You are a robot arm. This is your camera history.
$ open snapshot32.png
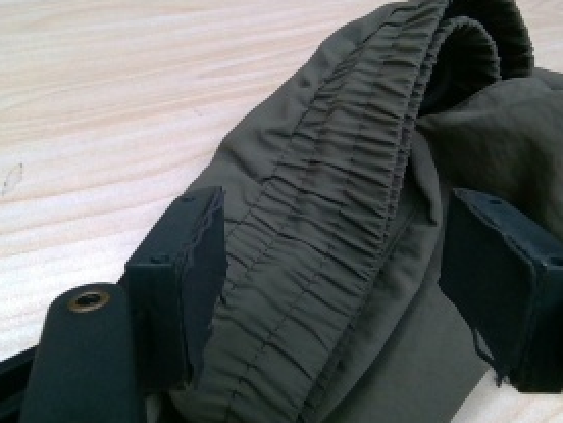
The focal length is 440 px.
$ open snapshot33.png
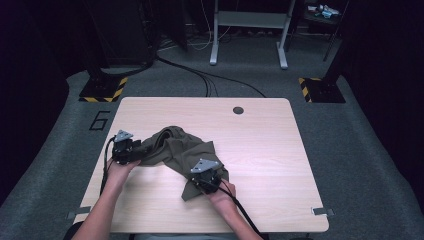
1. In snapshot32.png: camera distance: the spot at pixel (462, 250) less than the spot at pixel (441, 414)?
Yes
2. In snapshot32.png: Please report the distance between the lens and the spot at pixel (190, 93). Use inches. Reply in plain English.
Roughly 8.9 inches.
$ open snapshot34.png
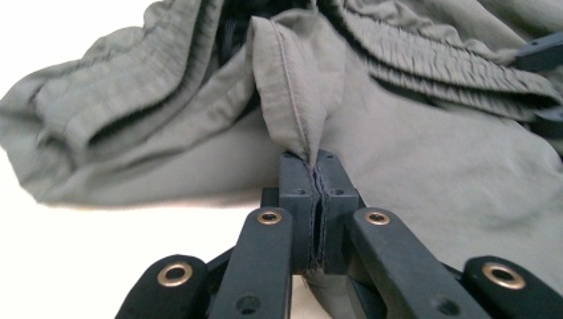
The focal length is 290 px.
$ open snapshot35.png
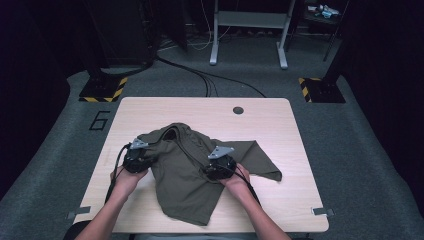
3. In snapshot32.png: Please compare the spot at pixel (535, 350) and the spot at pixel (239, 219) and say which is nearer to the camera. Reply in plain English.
The spot at pixel (535, 350), by the look of it.
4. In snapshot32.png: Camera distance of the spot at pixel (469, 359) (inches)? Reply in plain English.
It's about 6.1 inches away.
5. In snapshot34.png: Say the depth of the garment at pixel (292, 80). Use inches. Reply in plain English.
Maybe 4.4 inches.
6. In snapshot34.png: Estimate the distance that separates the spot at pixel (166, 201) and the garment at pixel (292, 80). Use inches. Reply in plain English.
Looks like 3.4 inches.
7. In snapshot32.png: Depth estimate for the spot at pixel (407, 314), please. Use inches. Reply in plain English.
Somewhere near 6.4 inches.
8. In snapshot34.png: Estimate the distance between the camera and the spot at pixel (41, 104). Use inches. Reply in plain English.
Estimated at 4.2 inches.
